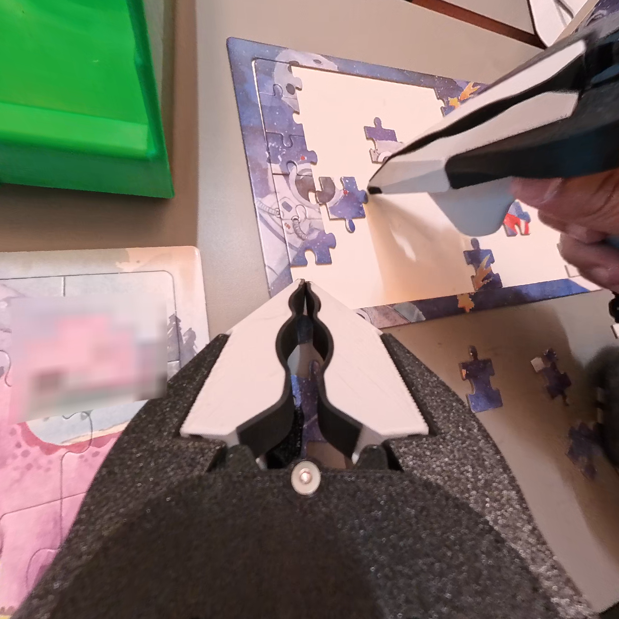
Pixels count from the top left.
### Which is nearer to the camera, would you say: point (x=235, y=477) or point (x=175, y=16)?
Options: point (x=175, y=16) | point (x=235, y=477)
point (x=235, y=477)

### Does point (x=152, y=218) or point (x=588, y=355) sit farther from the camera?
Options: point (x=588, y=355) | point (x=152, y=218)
point (x=588, y=355)

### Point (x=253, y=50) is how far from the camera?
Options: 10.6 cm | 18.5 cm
18.5 cm

